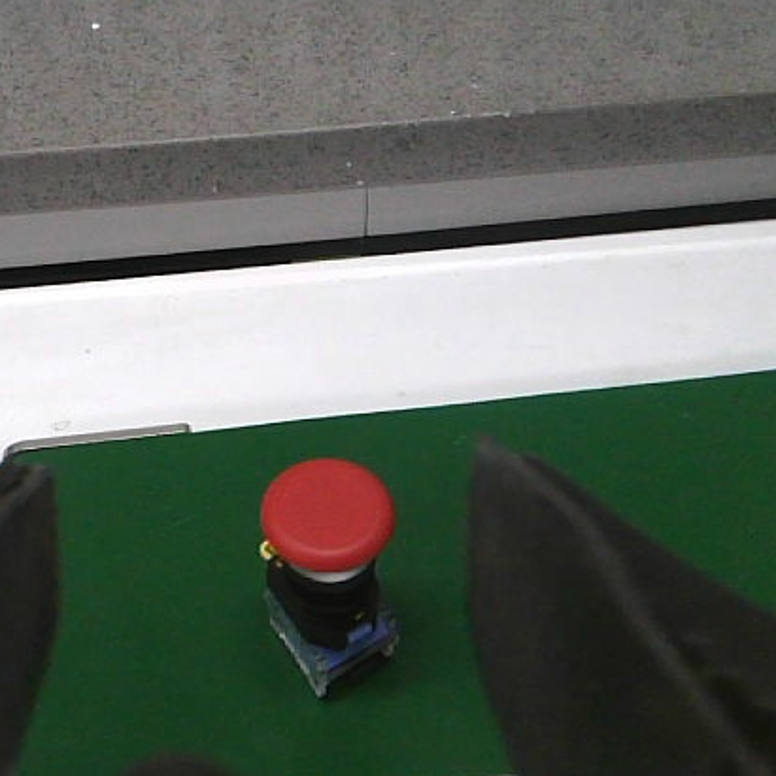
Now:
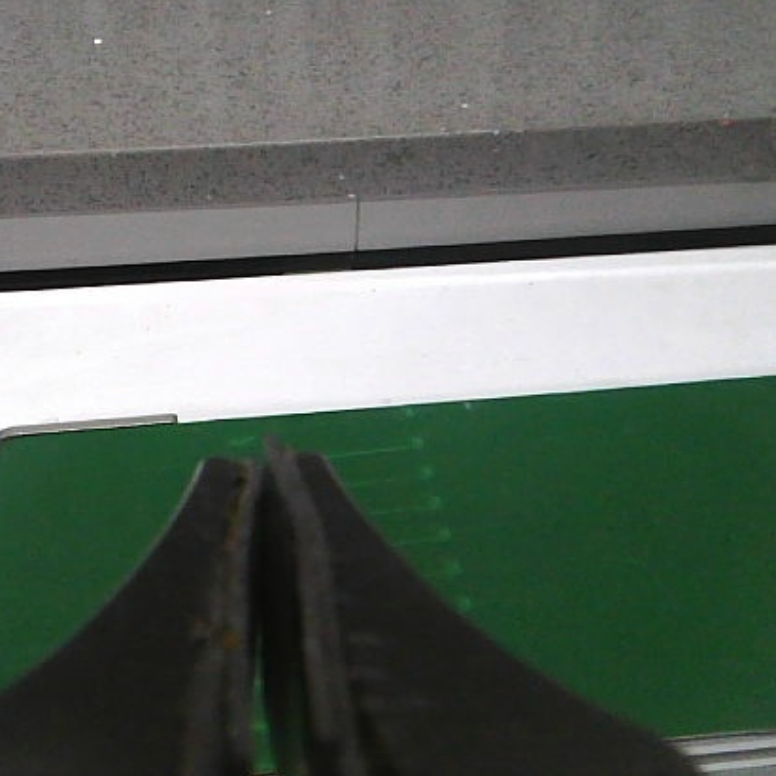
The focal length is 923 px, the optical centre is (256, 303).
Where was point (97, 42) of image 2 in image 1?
[94, 27]
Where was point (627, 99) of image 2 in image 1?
[642, 74]
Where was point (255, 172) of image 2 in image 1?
[261, 162]
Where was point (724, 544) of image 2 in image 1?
[747, 550]
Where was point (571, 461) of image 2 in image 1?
[590, 465]
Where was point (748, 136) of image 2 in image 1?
[767, 110]
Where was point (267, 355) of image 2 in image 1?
[278, 349]
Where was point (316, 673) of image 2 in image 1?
on the gripper
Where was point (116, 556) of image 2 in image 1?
[132, 576]
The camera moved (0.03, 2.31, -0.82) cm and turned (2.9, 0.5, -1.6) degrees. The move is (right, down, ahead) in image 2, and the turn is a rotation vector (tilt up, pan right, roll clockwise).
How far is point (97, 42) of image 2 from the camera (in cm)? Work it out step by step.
Same point in image 1: (94, 27)
Lens distortion: small
Corrected for the turn = (94, 27) rotated by (-2.9, -0.5, 1.6) degrees = (95, 72)
Parallax in y = 72 - 42 = 30 px
Pixels from centre = 72 - 303 = -231 px
Depth = (focal length * move down - pixels from centre * move ahead) / parallax = (923 * 2.31 - (-231) * (-0.82)) / 30 = (2132.13 - 189.42) / 30 = 1942.71 / 30 = 64.8 cm
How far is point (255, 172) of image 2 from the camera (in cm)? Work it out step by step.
Same point in image 1: (261, 162)
Lens distortion: small
Corrected for the turn = (261, 162) rotated by (-2.9, -0.5, 1.6) degrees = (256, 210)
Parallax in y = 210 - 172 = 38 px
Pixels from centre = 210 - 303 = -93 px
Depth = (focal length * move down - pixels from centre * move ahead) / parallax = (923 * 2.31 - (-93) * (-0.82)) / 38 = (2132.13 - 76.26) / 38 = 2055.87 / 38 = 54.1 cm
